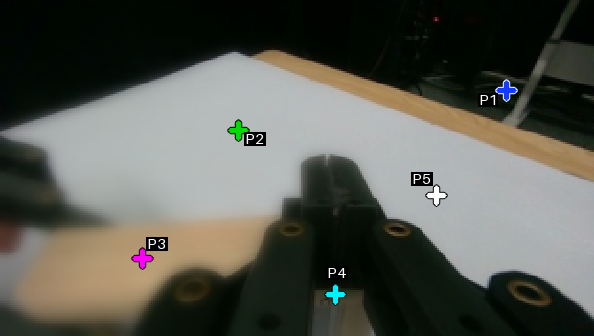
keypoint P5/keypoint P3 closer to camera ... Keypoint P3.
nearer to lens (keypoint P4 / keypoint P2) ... Keypoint P4.
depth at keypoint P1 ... 168.6 cm.
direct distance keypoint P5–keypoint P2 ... 23.5 cm.
